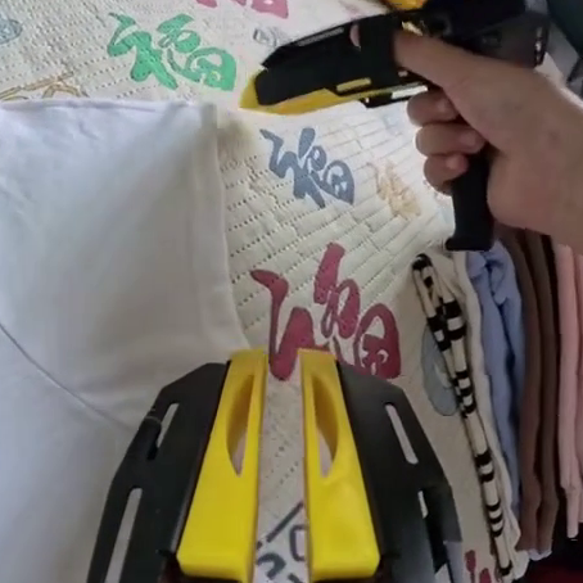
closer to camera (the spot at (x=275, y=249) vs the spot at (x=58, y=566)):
The spot at (x=58, y=566)
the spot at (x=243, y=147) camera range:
244 millimetres
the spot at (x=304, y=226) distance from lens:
250 millimetres
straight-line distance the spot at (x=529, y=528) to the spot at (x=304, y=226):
362 millimetres
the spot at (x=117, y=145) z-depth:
194 millimetres
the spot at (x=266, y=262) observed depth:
222 millimetres
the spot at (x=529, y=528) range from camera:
264 millimetres
